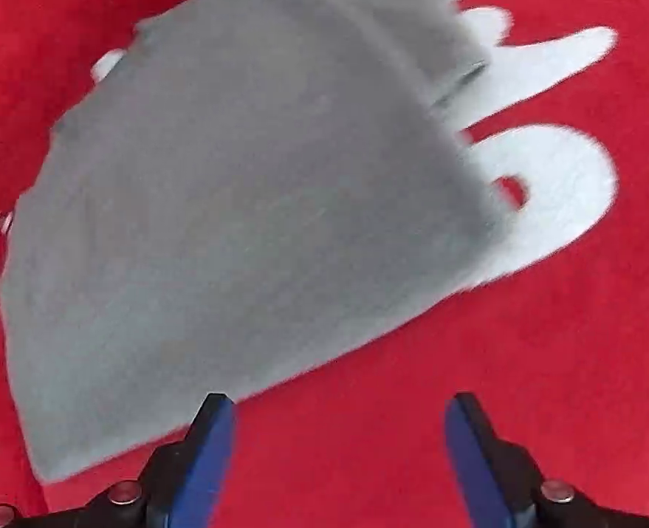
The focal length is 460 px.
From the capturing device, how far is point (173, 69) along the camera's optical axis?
0.935 feet

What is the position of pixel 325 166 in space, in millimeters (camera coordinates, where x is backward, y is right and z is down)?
(-214, 0, -47)

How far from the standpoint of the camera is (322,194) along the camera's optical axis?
214mm

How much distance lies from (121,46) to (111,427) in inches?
11.70

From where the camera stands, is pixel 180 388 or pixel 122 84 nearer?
pixel 180 388

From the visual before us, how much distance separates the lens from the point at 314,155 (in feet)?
0.71

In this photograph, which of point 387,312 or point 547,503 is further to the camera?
point 387,312

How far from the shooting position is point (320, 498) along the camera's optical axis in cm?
21.5

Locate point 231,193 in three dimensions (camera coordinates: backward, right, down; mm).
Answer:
(-241, -51, -38)

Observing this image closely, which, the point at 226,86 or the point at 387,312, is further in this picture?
the point at 226,86

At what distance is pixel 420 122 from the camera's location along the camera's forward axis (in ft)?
0.62

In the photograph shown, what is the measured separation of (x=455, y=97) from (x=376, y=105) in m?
0.04

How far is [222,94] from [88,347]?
0.20 meters

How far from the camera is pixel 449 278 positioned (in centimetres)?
18.4

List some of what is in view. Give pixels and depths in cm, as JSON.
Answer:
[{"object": "red cloth", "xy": [646, 301], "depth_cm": 15.0}]

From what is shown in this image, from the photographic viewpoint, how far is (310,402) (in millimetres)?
219

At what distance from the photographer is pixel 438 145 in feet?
0.60

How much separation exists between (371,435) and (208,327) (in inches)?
4.15
